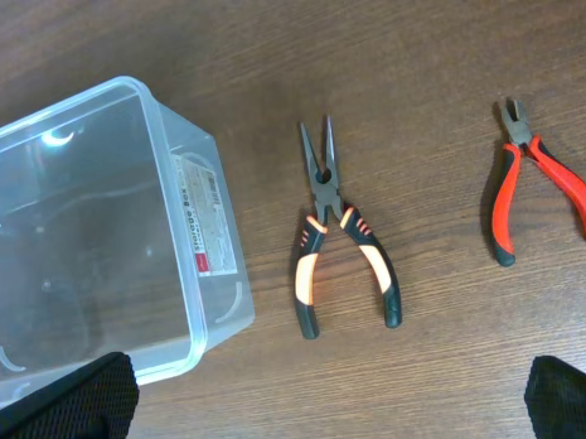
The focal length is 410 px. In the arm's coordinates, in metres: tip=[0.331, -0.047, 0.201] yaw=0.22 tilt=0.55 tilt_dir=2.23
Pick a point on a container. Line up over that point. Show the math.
Container: at (88, 260)
Spot straight below the gripper: (404, 292)
Offset right in the image ≈ -0.287 m
Offset up in the image ≈ 0.020 m
Image right, in the arm's axes = (cos(yaw), sin(yaw)) = (cos(0.22), sin(0.22)) = (0.976, 0.218)
Image up, in the arm's axes = (-sin(yaw), cos(yaw)) = (-0.218, 0.976)
Move = offset right × image right + offset up × image up = -0.287 × (0.976, 0.218) + 0.020 × (-0.218, 0.976) = (-0.284, -0.043) m
New position = tip + move = (0.331, -0.047) + (-0.284, -0.043) = (0.047, -0.090) m
Length of the move = √((-0.284)² + (-0.043)²) = 0.287 m
Already lined up (within 0.02 m)? 0.287 ≥ 0.02, so no
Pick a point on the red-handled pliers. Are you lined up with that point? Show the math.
Red-handled pliers: at (565, 178)
Spot straight below the gripper: (404, 292)
Offset right in the image ≈ 0.105 m
Offset up in the image ≈ 0.077 m
Image right, in the arm's axes = (cos(yaw), sin(yaw)) = (cos(0.22), sin(0.22)) = (0.976, 0.218)
Image up, in the arm's axes = (-sin(yaw), cos(yaw)) = (-0.218, 0.976)
Move = offset right × image right + offset up × image up = 0.105 × (0.976, 0.218) + 0.077 × (-0.218, 0.976) = (0.086, 0.098) m
New position = tip + move = (0.331, -0.047) + (0.086, 0.098) = (0.417, 0.051) m
Length of the move = √(0.086² + 0.098²) = 0.130 m
Lined up (within 0.02 m)? 0.130 ≥ 0.02, so no
